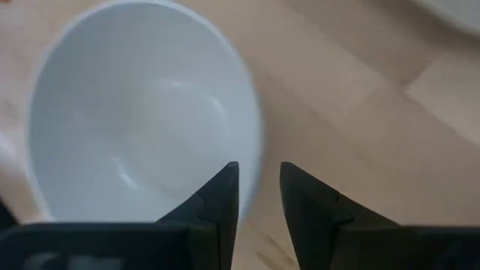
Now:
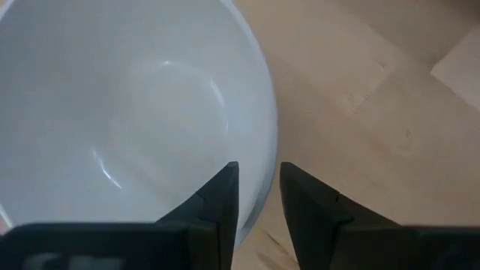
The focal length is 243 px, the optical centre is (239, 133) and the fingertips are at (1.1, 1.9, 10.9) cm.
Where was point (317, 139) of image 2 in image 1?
[308, 148]
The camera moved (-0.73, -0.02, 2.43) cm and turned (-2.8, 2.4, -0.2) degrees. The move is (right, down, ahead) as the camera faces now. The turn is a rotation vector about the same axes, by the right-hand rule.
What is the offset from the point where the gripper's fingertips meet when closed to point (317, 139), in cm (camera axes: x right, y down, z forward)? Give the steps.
Same point in image 1: (308, 148)
Lens distortion: small
Corrected for the turn = (308, 148) rotated by (2.8, -2.4, 0.2) degrees = (297, 136)
Disparity in x = 297 − 317 = -20 px
Pixels from centre = 297 − 239 = 58 px
Depth = (focal length × move right − pixels from centre × move ahead) / disparity = (243 × (-0.73) − 58 × 2.43) / (-20) = (-177.39 − 140.94) / (-20) = -318.33 / (-20) = 15.9 cm
Right of the camera = (x − centre x) × depth / focal length = (317 − 239) × 15.9 / 243 = 5.1 cm
Down from the camera = (y − centre y) × depth / focal length = (139 − 133) × 15.9 / 243 = 0.4 cm
Offset = (right, down, depth) − fingertips = (5.1, 0.4, 15.9) − (1.1, 1.9, 10.9) = (4.0, -1.5, 5.0) cm
Between the fingers? no
